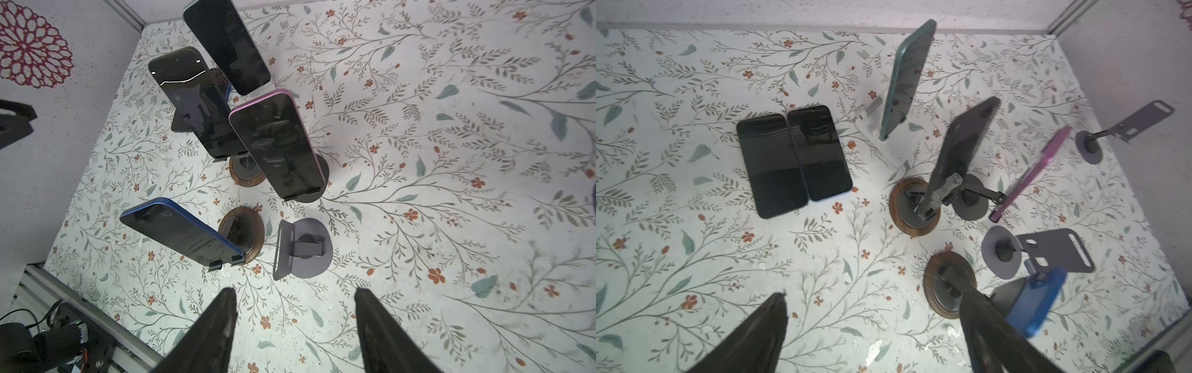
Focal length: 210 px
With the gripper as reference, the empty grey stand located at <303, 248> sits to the right.
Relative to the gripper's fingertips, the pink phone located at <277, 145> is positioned 2cm left, 1cm up and 17cm forward.
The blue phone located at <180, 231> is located 20cm from the end effector's fingertips.
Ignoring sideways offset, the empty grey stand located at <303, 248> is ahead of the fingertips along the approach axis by 15cm.
